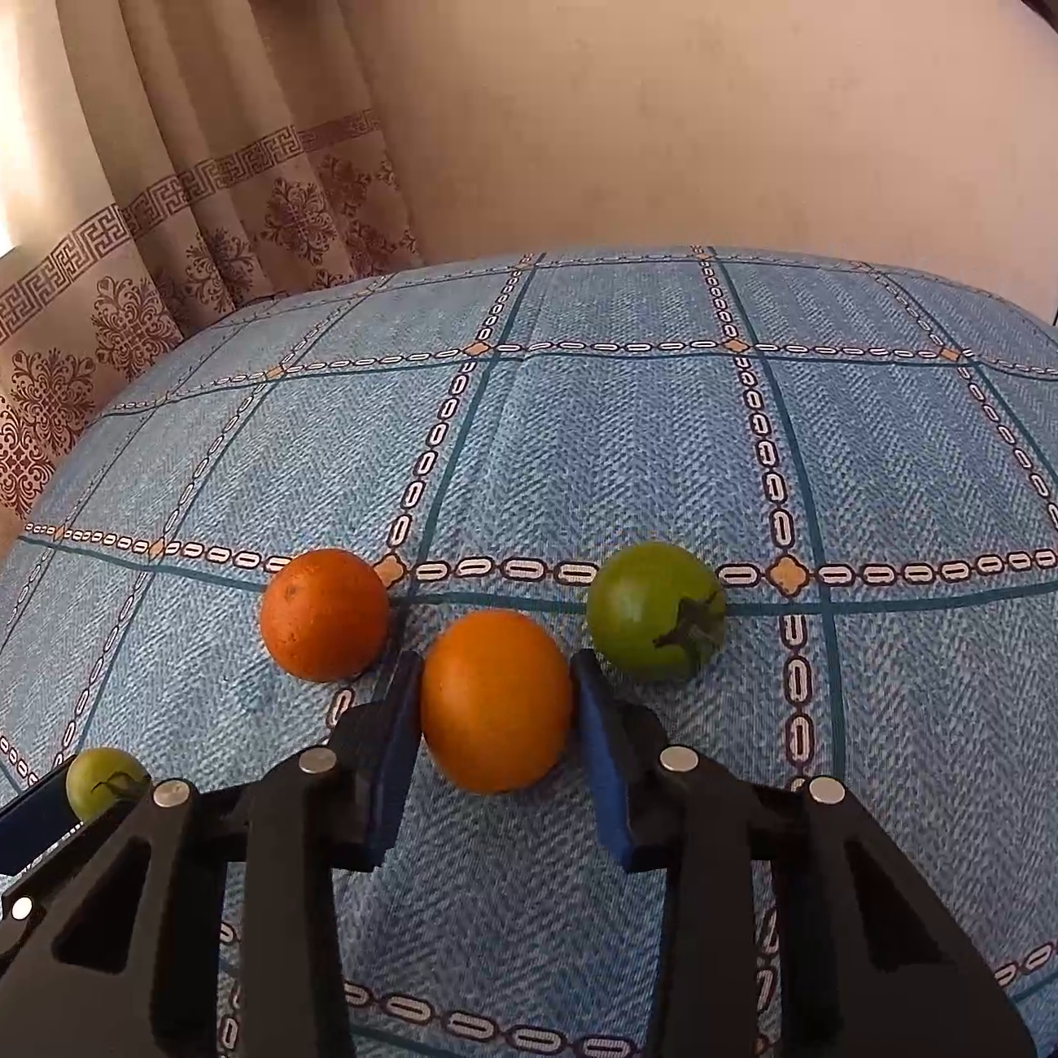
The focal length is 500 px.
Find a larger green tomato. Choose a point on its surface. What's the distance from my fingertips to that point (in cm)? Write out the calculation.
Where the fingertips would meet: at (502, 675), depth ≈ 12.9 cm
Larger green tomato: at (654, 611), depth ≈ 10.7 cm
Forward = object depth − fingertip depth = 10.7 − 12.9 = -2.2 cm
Right of the fingertips ≈ 3.4 cm
Down from the fingertips ≈ -2.0 cm
Total distance = √(forward² + right² + down²) = √((-2.2)² + 3.4² + (-2.0)²) = 4.5 cm
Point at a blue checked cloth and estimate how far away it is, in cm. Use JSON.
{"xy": [911, 489], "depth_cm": 13.3}
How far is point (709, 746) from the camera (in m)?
0.108
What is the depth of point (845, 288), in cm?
22.9
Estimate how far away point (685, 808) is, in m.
0.066
